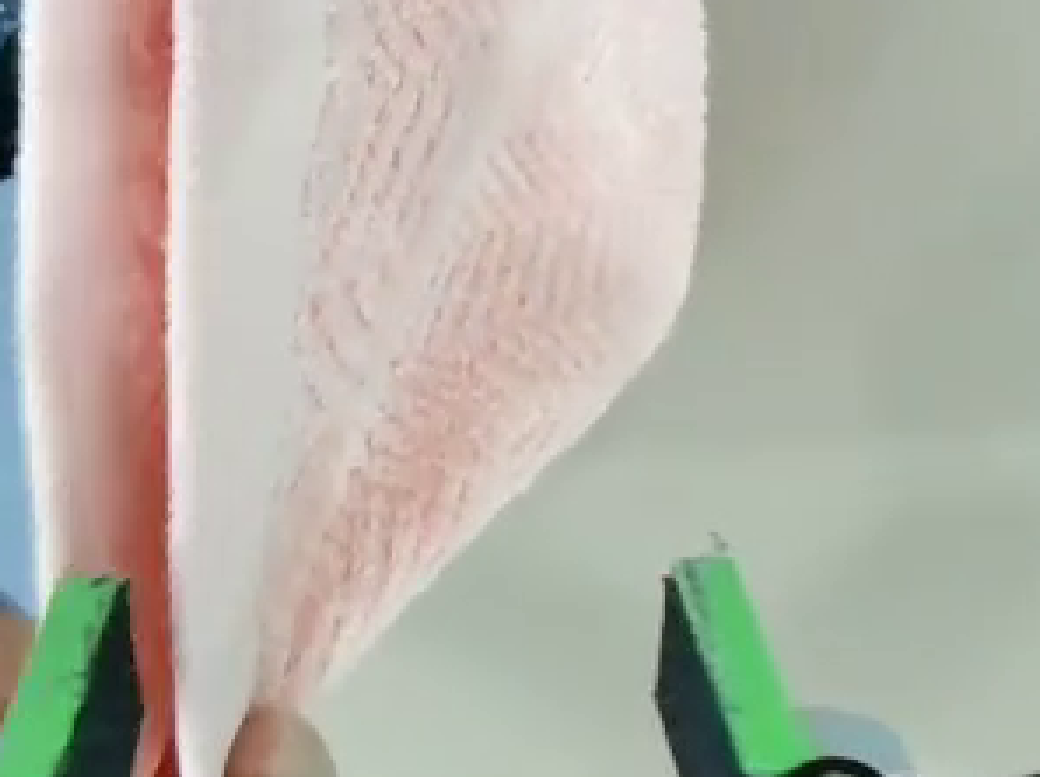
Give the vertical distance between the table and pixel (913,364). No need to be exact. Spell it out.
zero centimetres
